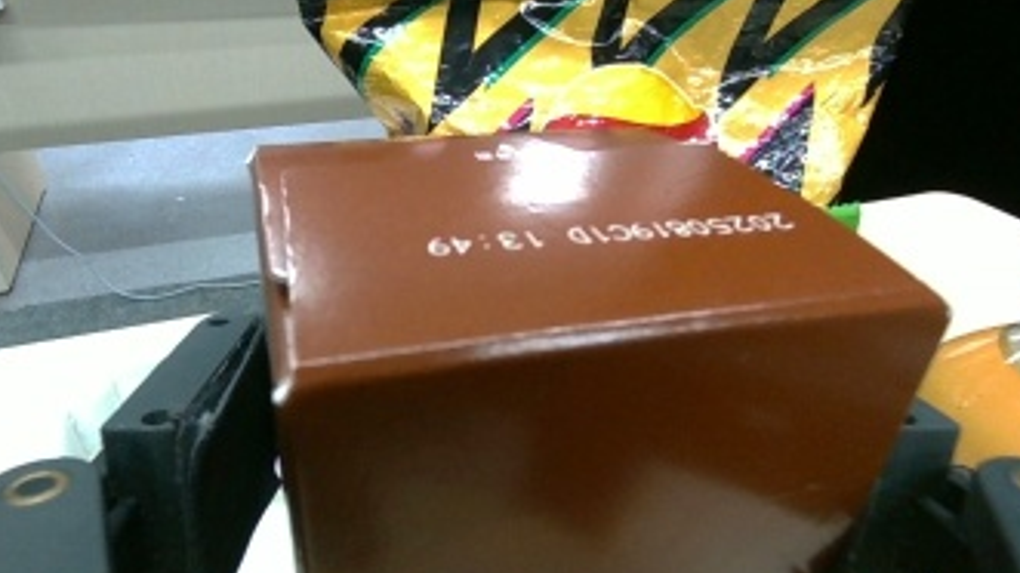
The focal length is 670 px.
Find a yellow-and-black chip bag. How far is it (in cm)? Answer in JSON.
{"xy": [645, 44], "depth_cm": 19.2}
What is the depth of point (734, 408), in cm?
5.9
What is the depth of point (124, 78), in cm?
132.9
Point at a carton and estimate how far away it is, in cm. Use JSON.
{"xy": [587, 402], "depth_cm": 5.5}
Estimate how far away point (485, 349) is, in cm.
5.2
